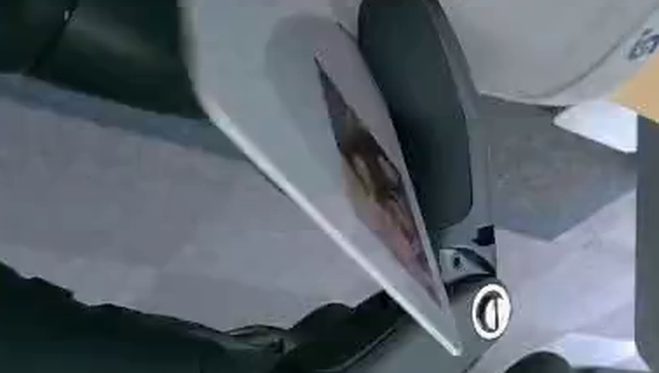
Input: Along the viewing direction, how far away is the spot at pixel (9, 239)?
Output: Approx. 173.6 cm.
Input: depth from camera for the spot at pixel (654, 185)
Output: Approx. 125.9 cm.
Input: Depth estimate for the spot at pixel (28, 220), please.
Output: Approx. 168.1 cm.
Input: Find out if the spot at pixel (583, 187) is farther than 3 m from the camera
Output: No.
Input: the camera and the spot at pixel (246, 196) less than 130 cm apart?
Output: No.
